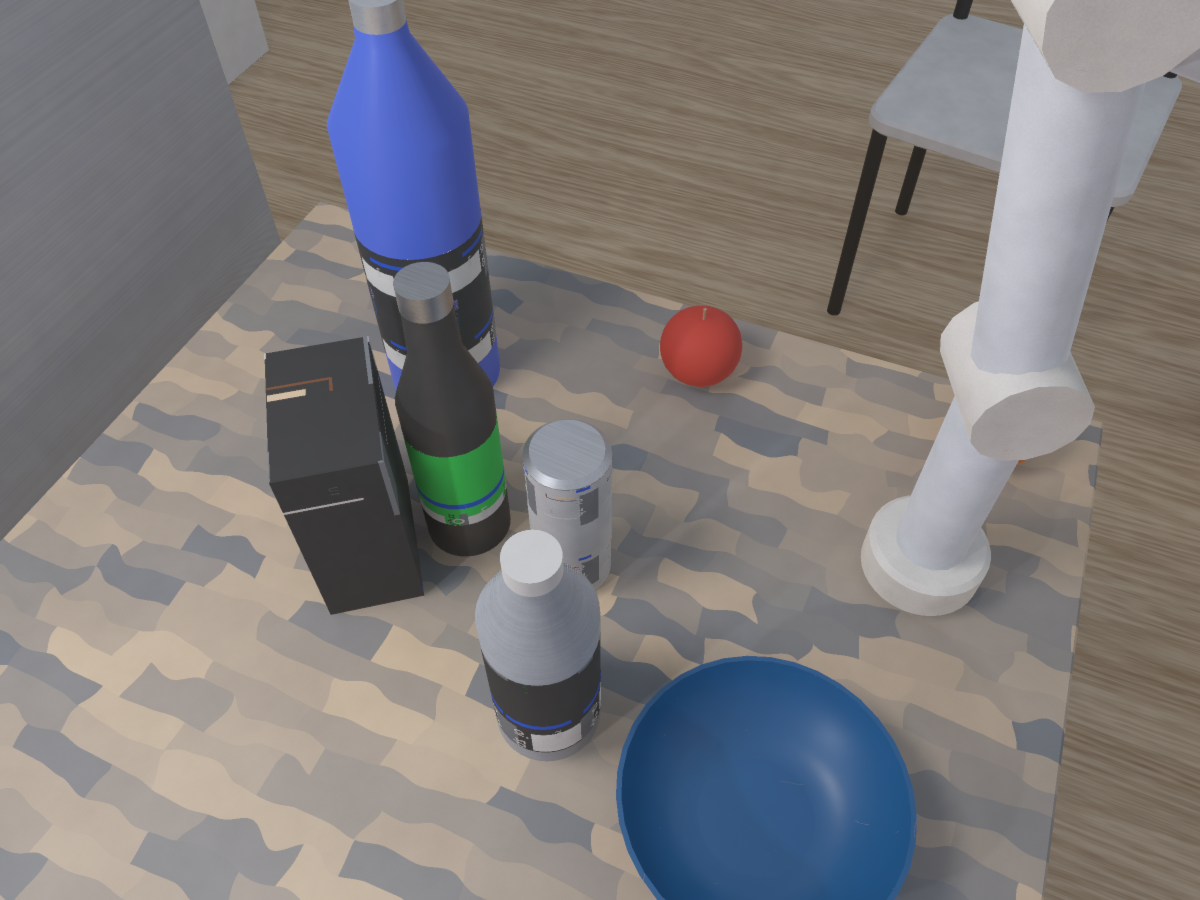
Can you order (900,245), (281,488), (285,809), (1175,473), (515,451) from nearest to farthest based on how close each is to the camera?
(281,488), (285,809), (515,451), (1175,473), (900,245)

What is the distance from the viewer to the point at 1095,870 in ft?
4.337

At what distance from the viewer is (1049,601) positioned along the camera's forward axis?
653mm

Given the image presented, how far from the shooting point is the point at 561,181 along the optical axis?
2.262 metres

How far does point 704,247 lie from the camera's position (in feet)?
6.945

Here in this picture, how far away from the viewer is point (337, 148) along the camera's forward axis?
23.12 inches

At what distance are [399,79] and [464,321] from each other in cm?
18.4

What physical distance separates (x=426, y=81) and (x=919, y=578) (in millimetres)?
436

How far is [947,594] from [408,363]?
0.370 m

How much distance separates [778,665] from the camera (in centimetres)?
58.0

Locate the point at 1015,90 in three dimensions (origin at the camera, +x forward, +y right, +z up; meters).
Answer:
(0.380, 0.164, 0.142)

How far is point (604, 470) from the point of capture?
55.9 centimetres

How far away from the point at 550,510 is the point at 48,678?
1.145 feet

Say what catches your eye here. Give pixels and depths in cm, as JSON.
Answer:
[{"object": "can", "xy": [572, 492], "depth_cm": 55.4}]

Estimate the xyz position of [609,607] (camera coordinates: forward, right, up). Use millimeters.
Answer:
(651, 6, -107)

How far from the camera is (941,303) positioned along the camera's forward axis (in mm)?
2007

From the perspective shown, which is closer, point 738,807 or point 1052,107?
point 1052,107

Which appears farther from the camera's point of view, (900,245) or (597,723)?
(900,245)
